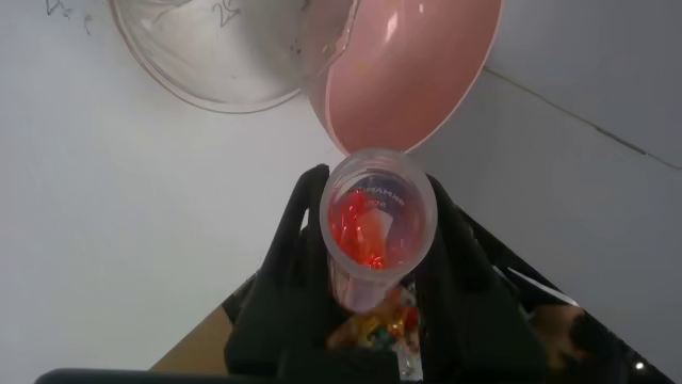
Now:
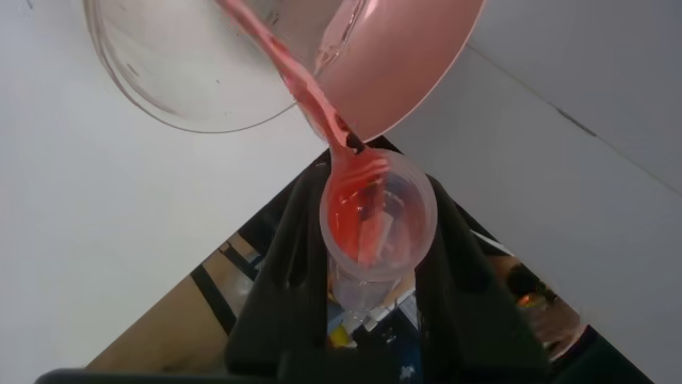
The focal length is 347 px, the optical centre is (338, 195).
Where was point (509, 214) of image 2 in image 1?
[557, 245]
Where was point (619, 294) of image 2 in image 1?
out of view
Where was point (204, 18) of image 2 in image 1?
[234, 46]
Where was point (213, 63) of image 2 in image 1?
[243, 88]
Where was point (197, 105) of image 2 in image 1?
[229, 127]
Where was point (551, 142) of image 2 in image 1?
[595, 163]
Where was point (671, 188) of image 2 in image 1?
out of view
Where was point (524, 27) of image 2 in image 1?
[550, 47]
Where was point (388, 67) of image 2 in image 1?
[410, 90]
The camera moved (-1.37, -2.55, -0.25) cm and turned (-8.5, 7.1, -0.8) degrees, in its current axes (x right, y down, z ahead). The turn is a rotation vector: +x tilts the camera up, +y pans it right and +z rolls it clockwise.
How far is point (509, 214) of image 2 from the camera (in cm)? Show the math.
Same point in image 1: (557, 245)
Lens distortion: small
Without the rotation = (557, 245) rotated by (8.5, -7.1, 0.8) degrees = (499, 194)
Parallax in y = 194 - 214 = -20 px
Pixels from centre = 194 - 195 = -1 px
Depth = (focal length * move down - pixels from centre * move ahead) / parallax = (347 * (-2.55) - (-1) * (-0.25)) / (-20) = (-884.85 - 0.25) / (-20) = -885.1 / (-20) = 44.3 cm
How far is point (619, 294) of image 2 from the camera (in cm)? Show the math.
Same point in image 1: out of view, so can't triangulate
Depth: about 38.4 cm
